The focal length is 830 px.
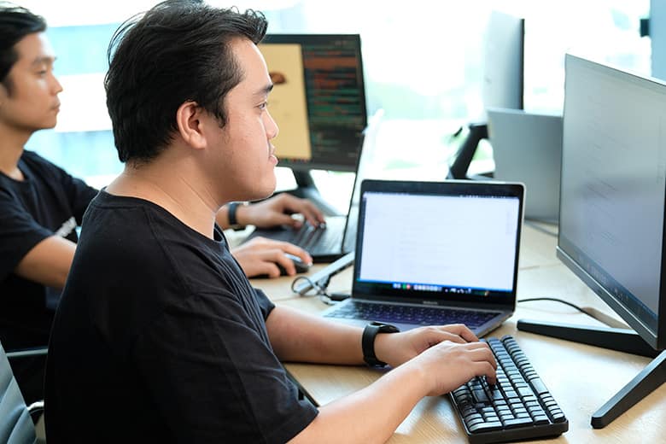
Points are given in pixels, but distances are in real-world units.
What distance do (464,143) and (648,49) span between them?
0.82 metres

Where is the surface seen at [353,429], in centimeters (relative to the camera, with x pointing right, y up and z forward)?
(3, -28, 114)

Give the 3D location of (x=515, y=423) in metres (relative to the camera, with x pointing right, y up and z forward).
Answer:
(0.25, -0.28, 1.14)

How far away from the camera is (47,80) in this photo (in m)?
2.20

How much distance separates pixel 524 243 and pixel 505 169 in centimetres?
23

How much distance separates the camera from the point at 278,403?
3.49 ft

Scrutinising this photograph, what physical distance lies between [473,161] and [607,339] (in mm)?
985

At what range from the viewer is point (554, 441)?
1145 mm

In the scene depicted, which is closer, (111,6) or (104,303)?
(104,303)

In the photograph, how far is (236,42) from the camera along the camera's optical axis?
1221mm

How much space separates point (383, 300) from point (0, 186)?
40.1 inches

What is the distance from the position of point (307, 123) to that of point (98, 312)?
4.56ft

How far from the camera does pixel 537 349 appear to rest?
4.75ft

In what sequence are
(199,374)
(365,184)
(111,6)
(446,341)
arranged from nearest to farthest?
(199,374), (446,341), (365,184), (111,6)

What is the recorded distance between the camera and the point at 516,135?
2.12 meters

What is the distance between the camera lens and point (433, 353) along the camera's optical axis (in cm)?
126

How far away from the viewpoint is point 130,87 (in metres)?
1.20

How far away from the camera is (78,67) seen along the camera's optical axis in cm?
314

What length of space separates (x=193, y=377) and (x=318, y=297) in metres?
0.78

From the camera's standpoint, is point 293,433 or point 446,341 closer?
point 293,433

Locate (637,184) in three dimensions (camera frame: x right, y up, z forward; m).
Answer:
(0.45, 0.05, 1.22)

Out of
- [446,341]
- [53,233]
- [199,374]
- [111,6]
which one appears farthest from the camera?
[111,6]
